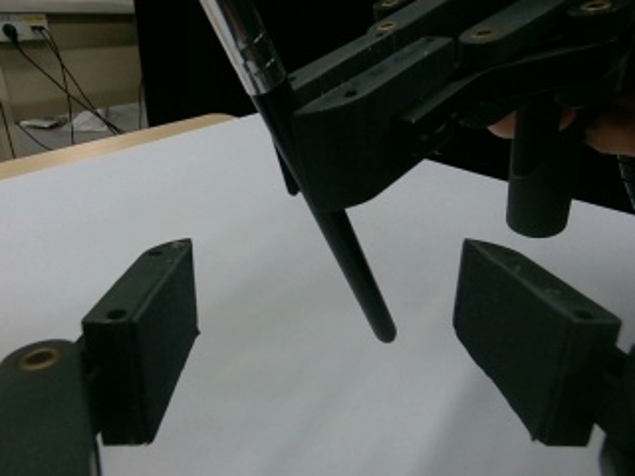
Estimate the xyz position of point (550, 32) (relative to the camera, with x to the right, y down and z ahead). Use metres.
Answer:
(0.053, -0.047, 0.102)

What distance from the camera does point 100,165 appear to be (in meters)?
0.428

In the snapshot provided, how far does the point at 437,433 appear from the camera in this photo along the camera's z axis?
8.30 inches

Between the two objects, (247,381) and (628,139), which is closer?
(628,139)

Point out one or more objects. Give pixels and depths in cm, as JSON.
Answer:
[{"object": "slim brush", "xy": [348, 258], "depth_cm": 11.1}]

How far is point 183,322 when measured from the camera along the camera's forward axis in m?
0.092

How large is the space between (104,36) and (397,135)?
6.196 ft

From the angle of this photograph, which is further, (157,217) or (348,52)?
(157,217)

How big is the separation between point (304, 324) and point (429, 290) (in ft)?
0.331

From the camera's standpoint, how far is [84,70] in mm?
1596

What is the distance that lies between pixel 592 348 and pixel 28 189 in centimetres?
42.7

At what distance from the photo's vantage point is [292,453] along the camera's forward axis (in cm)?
19.1

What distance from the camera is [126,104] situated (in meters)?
1.803

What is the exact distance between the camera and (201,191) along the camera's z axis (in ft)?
1.330

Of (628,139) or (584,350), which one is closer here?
(584,350)

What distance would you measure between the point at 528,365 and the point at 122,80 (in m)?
1.980

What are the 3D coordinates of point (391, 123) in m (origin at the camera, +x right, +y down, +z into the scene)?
(0.015, -0.024, 0.091)

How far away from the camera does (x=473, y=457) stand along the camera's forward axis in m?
0.203
